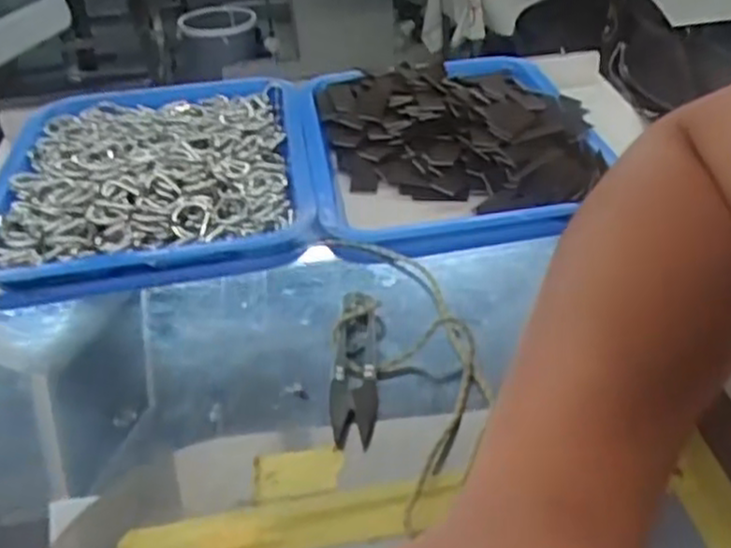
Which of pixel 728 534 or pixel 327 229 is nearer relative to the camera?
pixel 728 534

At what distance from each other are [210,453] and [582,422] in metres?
0.176

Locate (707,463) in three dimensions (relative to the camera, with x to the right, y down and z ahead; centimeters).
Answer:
(14.6, 8.1, 30.7)

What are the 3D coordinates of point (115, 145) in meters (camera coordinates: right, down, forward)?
(-0.192, -0.100, 0.608)

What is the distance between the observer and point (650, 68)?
805 mm

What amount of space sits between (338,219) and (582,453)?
0.287 m

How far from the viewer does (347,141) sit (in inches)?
24.71

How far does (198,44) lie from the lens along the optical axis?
2.681 metres

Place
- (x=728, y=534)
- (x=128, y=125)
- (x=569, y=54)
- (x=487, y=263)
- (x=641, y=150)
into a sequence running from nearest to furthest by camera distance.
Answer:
(x=728, y=534), (x=641, y=150), (x=487, y=263), (x=128, y=125), (x=569, y=54)

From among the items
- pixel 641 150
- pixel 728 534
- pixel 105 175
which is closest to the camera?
pixel 728 534

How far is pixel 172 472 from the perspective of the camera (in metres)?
0.351

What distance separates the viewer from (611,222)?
0.341 m

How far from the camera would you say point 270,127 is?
0.635 meters

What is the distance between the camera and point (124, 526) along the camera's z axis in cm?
33.3

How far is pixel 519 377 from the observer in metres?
0.296

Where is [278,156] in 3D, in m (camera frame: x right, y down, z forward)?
(-0.067, -0.092, 0.597)

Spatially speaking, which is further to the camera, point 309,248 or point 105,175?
point 105,175

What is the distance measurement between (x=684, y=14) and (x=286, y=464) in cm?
205.8

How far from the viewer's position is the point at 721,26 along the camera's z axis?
6.767ft

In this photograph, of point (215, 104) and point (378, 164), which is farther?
point (215, 104)

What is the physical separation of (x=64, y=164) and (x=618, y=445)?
470mm

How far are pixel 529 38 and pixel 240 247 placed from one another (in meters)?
0.499

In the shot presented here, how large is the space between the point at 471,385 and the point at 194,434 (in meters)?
0.136
